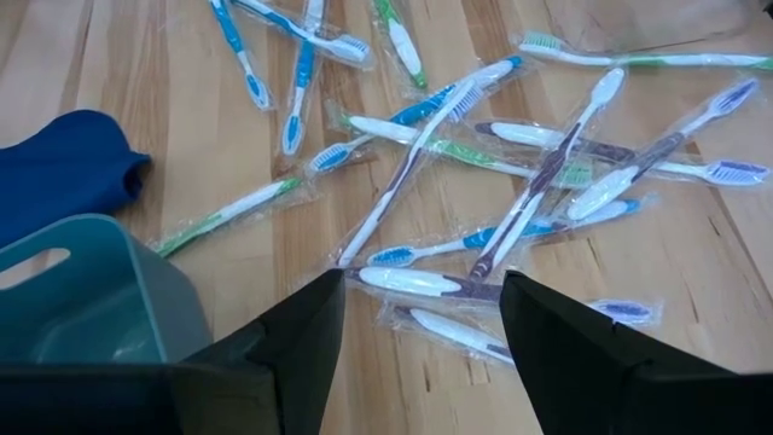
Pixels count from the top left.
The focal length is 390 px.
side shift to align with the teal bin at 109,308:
left by 0.205m
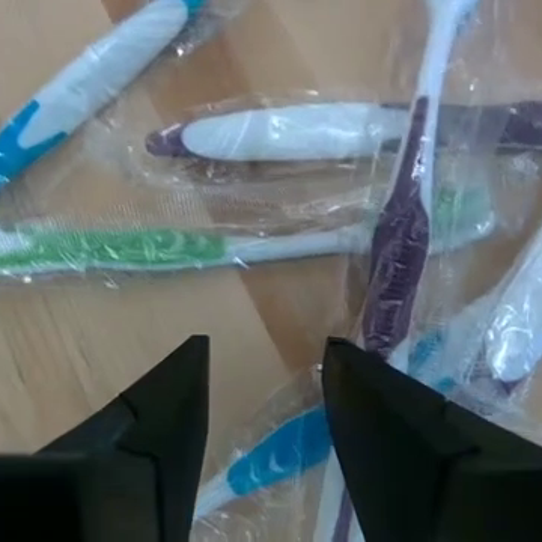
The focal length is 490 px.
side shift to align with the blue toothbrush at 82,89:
left by 0.050m
